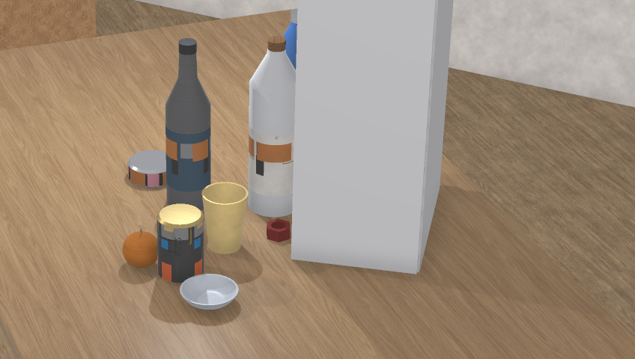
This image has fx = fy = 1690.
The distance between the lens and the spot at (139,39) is twelve feet.
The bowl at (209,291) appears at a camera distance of nine feet.
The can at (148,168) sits ten feet from the camera.
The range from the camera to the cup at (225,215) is nine feet.
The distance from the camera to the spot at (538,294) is nine feet.
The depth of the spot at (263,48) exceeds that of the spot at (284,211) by two feet.
